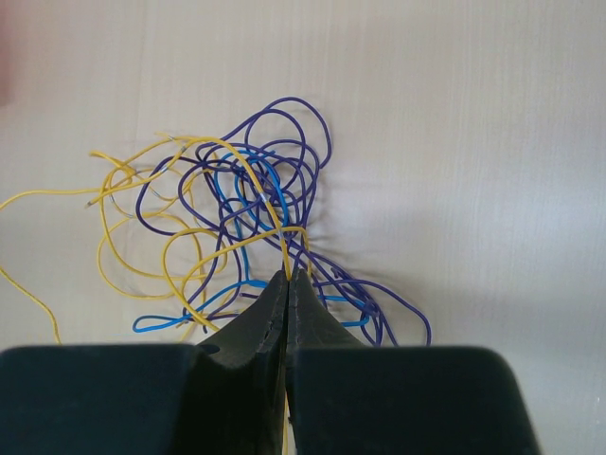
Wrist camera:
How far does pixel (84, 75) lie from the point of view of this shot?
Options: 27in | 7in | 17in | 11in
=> 11in
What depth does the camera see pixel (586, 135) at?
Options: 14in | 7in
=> 7in
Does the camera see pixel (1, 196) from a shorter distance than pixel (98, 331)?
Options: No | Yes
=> No
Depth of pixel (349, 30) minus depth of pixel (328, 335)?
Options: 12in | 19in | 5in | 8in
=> 5in
